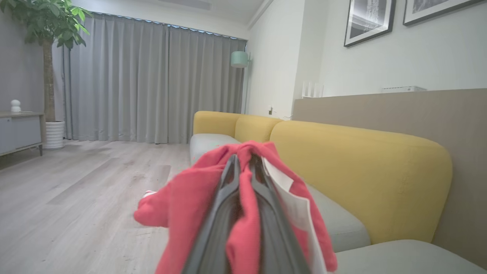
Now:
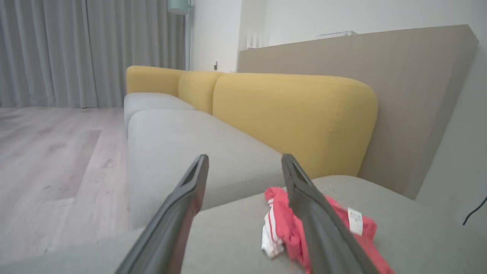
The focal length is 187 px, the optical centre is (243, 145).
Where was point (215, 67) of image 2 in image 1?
[270, 112]
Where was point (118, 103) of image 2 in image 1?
[184, 140]
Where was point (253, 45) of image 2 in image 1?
[308, 94]
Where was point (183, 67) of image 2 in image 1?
[239, 110]
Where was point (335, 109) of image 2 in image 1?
[404, 170]
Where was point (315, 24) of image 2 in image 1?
[373, 75]
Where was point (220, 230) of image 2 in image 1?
out of view
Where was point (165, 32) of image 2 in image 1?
[226, 81]
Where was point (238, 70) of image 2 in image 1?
[293, 117]
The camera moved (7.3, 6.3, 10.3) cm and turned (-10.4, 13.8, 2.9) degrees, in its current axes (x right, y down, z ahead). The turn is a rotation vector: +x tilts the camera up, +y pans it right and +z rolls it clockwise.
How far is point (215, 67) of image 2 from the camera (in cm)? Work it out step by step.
Same point in image 1: (270, 112)
Lens distortion: small
With the camera's turn undone = (270, 112) rotated by (10.4, -13.8, -2.9) degrees = (222, 75)
Shift in y = 75 − 67 = 8 px, too small to triangulate
Depth ≈ 214.1 cm
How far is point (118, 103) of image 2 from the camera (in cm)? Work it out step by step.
Same point in image 1: (184, 140)
Lens distortion: small
With the camera's turn undone = (184, 140) rotated by (10.4, -13.8, -2.9) degrees = (126, 107)
Shift in x = 126 − 118 = 8 px, too small to triangulate
Depth ≈ 288.7 cm
